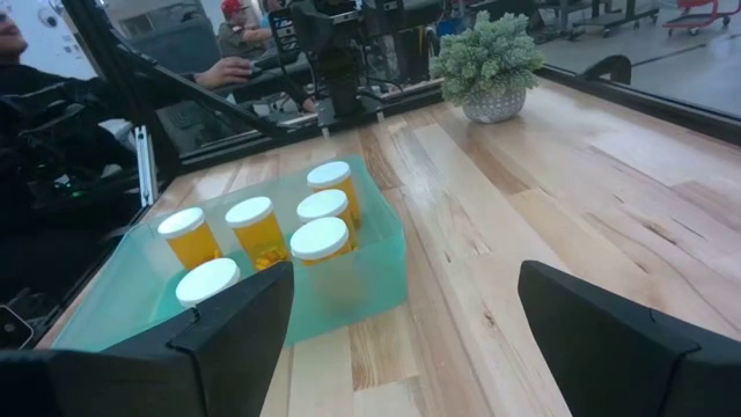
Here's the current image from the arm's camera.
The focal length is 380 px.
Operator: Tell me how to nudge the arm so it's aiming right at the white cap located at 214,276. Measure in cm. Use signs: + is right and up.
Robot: (-12.3, -8.1)
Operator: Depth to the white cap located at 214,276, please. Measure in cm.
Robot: 26.5
